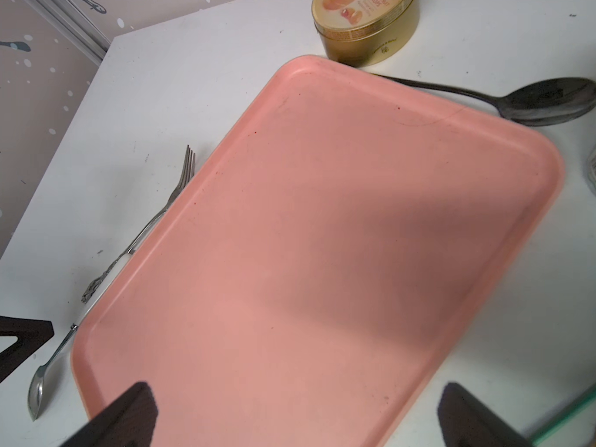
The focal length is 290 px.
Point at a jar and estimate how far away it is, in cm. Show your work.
Pixel: (365, 8)
Endpoints: (313, 19), (418, 19)
Size in pixels = 418 - 313 = 105 px
Physical size ≈ 9.8 cm
Depth = focal length * physical size / size in pixels = 290 * 9.8 / 105 = 27.1 cm
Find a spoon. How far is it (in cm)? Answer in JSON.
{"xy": [551, 102], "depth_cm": 20.6}
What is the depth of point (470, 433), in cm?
8.0
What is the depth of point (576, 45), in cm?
21.9
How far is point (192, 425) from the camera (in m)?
0.229
